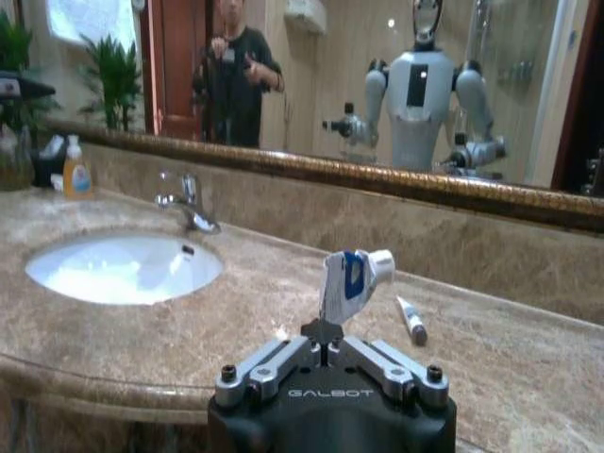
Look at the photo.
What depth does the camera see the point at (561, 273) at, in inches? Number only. 22.4
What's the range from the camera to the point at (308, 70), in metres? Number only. 2.786
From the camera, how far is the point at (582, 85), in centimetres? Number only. 127.6
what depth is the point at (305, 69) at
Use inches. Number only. 108.5
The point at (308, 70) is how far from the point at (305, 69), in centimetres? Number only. 4.0
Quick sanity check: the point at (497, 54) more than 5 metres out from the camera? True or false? False
